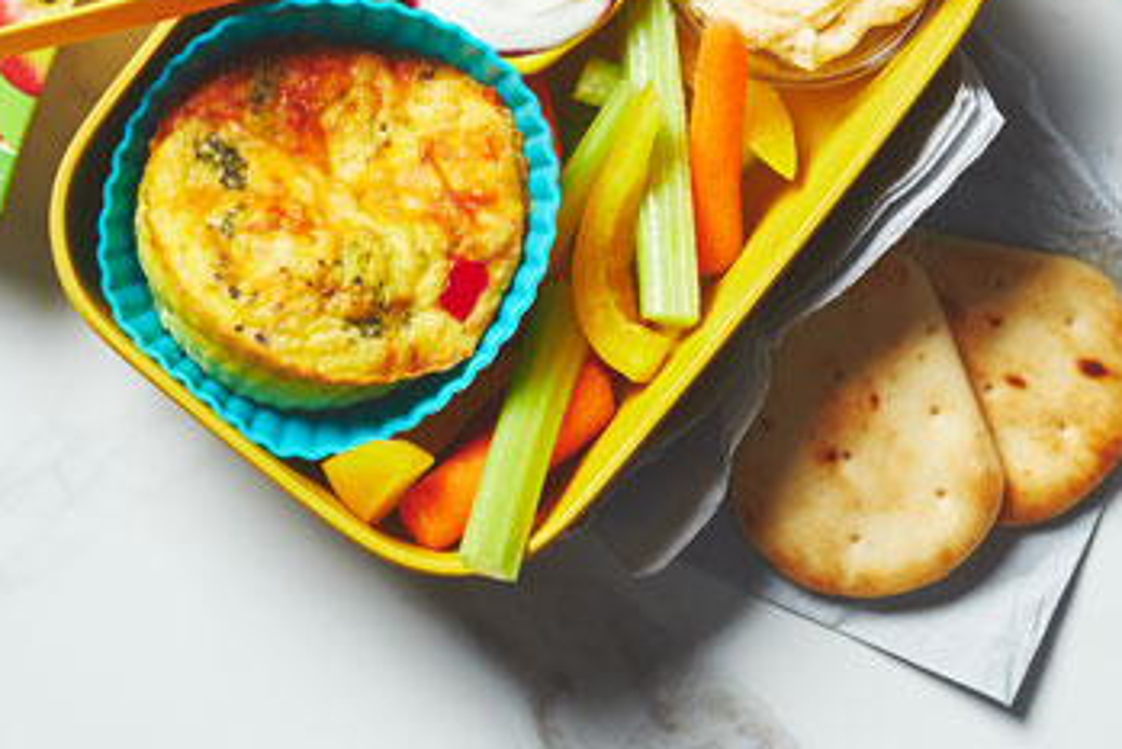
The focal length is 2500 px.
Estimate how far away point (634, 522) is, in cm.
51.1
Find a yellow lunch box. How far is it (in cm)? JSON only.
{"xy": [811, 107], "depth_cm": 50.3}
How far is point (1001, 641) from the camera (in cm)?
52.7
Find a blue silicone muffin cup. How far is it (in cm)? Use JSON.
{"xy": [364, 36], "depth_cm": 47.5}
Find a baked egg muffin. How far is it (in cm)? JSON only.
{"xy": [332, 220], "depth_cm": 46.3}
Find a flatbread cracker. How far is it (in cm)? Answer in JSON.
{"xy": [869, 445], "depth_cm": 51.9}
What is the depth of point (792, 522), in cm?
51.8
